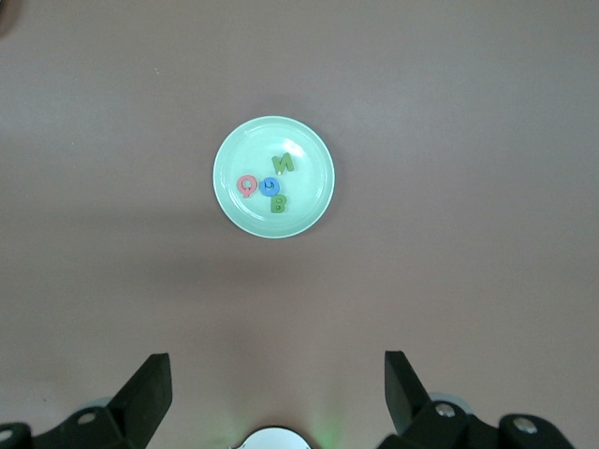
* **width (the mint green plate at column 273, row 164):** 19.6 cm
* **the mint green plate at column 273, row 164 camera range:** 60.8 cm
